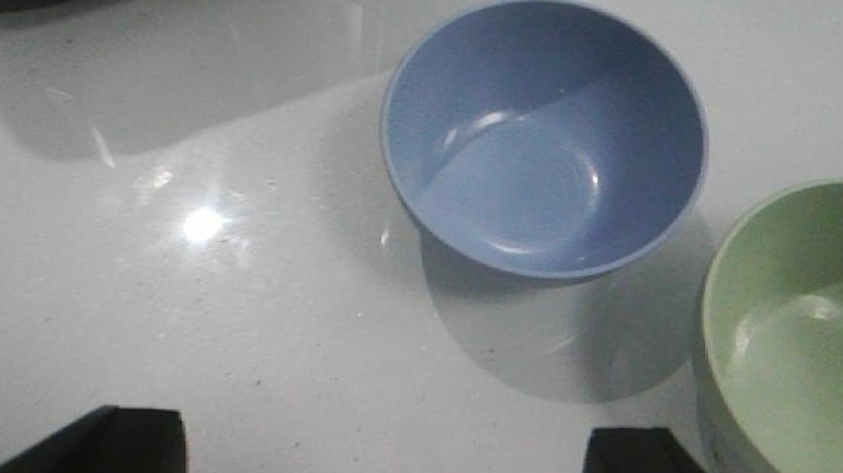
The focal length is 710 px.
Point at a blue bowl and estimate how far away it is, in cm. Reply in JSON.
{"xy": [544, 137], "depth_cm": 35.6}
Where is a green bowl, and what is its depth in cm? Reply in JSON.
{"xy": [779, 301], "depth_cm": 31.9}
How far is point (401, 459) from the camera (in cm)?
30.4
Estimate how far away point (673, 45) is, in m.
0.382
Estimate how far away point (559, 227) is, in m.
0.343
